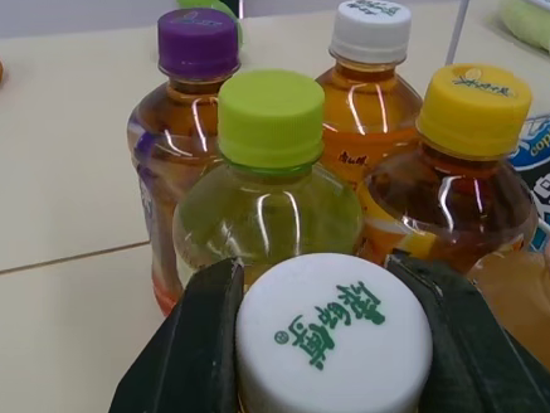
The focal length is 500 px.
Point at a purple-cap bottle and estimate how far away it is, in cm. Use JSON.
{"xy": [198, 38], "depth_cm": 17.1}
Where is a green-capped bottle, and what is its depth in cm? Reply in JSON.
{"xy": [269, 205], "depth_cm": 14.2}
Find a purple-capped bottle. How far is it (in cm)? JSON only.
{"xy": [173, 124], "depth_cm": 18.8}
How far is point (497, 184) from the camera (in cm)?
15.3
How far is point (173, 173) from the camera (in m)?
0.192
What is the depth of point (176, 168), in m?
0.190
